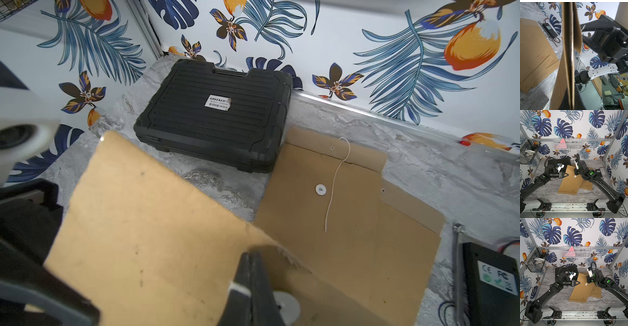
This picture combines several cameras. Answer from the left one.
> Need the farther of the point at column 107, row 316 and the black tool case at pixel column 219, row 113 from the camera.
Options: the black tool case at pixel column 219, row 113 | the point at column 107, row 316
the black tool case at pixel column 219, row 113
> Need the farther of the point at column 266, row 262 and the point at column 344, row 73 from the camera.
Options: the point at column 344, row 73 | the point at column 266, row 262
the point at column 344, row 73
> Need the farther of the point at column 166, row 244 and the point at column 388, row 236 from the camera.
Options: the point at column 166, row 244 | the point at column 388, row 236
the point at column 388, row 236
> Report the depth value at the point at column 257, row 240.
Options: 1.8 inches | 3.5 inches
3.5 inches
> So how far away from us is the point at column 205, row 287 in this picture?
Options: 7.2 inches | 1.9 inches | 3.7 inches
3.7 inches
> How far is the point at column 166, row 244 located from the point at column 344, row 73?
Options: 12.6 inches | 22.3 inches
22.3 inches
